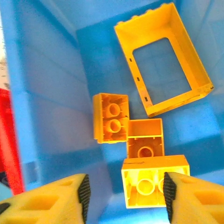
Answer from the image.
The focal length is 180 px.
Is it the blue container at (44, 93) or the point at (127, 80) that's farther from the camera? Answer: point at (127, 80)
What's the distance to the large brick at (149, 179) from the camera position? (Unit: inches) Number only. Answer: 5
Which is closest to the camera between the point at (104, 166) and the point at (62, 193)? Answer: point at (62, 193)
